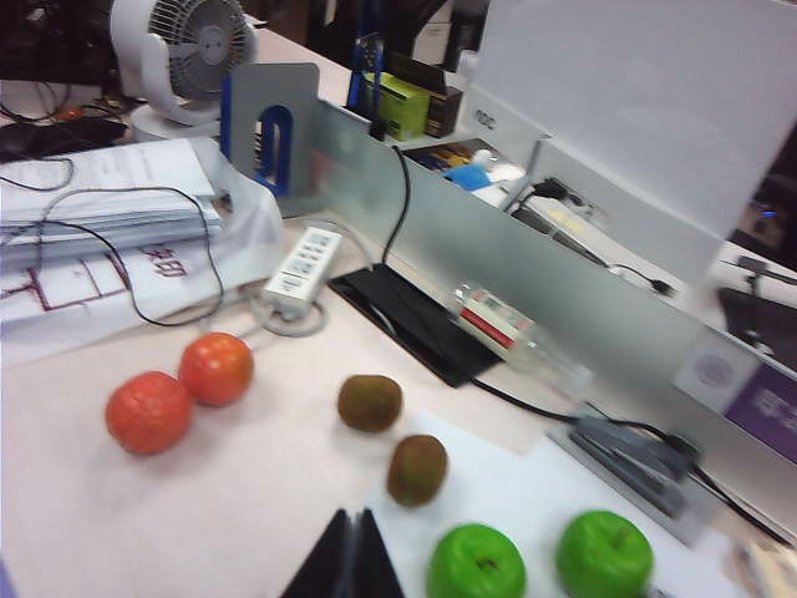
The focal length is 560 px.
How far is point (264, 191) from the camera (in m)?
0.835
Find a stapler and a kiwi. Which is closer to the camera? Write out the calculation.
Stapler: at (643, 461), depth ≈ 60.3 cm
Kiwi: at (419, 464), depth ≈ 53.6 cm
Depths: 53.6 < 60.3
Answer: kiwi
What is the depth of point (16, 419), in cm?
55.9
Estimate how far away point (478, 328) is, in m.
0.743
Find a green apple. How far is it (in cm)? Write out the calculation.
Pixel: (477, 563)
Edges: (430, 560), (522, 560)
Apparent size = 522 - 430 = 92 px
Real size ≈ 7.3 cm
Depth = focal length * real size / apparent size = 560 * 7.3 / 92 = 44.4 cm
